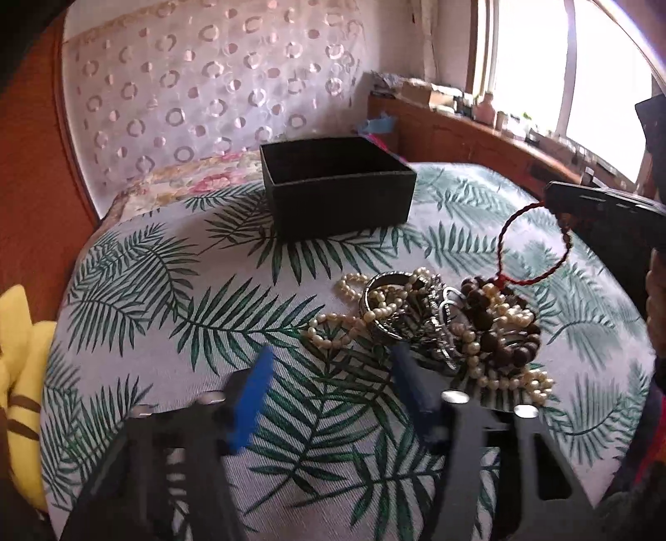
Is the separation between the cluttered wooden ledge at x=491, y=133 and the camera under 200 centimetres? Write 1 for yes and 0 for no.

1

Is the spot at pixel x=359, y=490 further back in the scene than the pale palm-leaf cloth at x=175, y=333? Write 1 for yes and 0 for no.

0

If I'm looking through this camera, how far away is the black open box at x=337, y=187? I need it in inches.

7.6 inches

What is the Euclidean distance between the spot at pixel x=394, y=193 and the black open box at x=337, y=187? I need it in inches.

2.2 inches

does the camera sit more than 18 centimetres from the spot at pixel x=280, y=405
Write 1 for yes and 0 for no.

0

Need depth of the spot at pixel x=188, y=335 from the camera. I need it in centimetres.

15.4 centimetres

